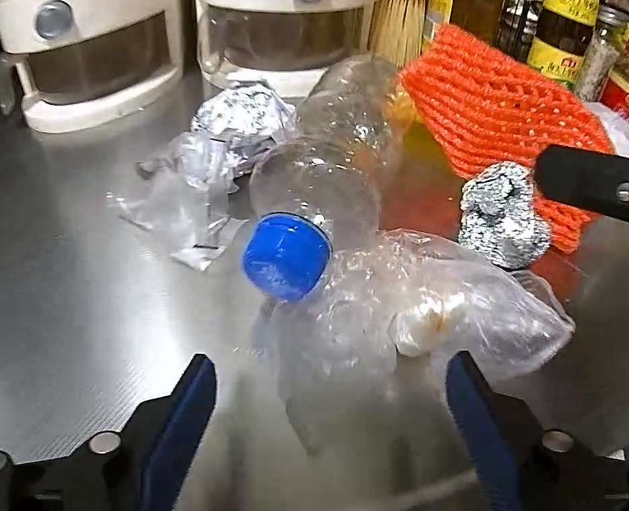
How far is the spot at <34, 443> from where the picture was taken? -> Roughly 12.5 cm.
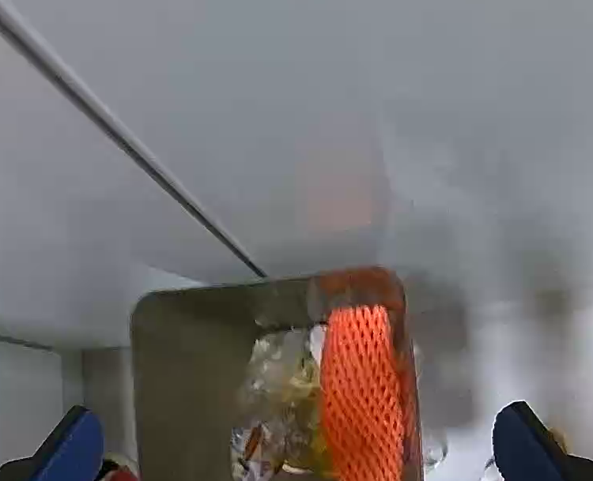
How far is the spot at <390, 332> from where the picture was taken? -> Roughly 31.9 cm.
